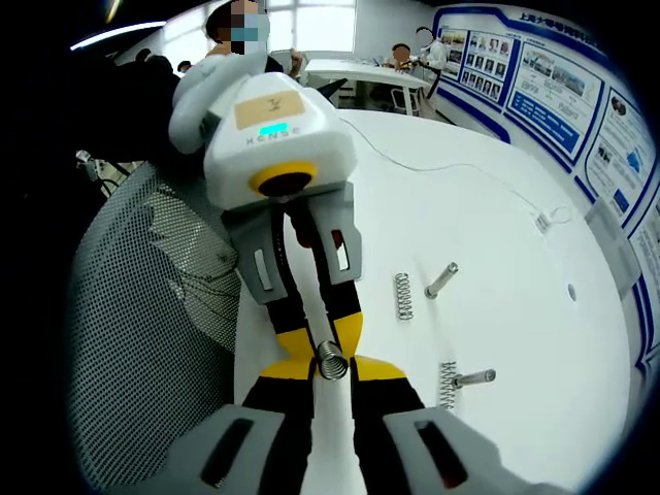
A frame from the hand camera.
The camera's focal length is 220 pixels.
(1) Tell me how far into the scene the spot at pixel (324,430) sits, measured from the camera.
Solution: About 15.2 cm.
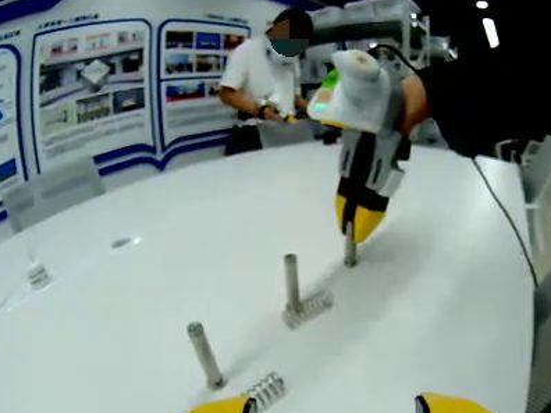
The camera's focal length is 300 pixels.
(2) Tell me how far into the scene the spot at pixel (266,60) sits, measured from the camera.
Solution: About 144.2 cm.
